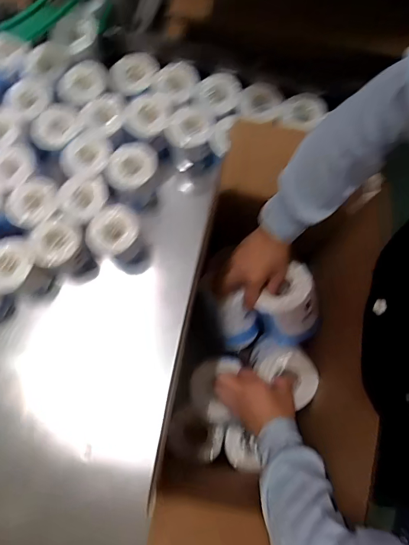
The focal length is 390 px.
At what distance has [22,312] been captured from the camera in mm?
907

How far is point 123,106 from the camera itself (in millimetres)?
854

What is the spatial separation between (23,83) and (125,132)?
0.878 feet

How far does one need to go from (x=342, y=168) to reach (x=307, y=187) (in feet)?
0.16

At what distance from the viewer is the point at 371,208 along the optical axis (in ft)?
1.70

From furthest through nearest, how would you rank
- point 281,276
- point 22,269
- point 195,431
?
point 22,269
point 195,431
point 281,276

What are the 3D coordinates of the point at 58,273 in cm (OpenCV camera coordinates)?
(-31.9, 0.2, 85.4)

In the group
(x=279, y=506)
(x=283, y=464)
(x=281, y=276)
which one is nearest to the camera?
(x=279, y=506)

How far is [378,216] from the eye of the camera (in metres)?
0.52

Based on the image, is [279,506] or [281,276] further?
[281,276]

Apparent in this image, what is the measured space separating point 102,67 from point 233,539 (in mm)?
910

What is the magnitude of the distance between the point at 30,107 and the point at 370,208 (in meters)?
0.74

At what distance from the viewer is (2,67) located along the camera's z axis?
89.8 centimetres

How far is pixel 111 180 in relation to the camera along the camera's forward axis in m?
0.81

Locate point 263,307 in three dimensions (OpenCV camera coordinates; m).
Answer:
(0.089, 0.052, 0.594)

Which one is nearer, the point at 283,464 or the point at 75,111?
the point at 283,464

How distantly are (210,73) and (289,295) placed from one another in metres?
0.57

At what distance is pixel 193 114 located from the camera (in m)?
0.86

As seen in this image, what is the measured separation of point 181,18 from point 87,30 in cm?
22.6

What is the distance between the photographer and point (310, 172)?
464mm

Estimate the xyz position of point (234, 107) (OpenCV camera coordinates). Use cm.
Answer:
(6.5, -36.2, 85.7)

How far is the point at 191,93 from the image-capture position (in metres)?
0.86

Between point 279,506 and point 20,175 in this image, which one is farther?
point 20,175
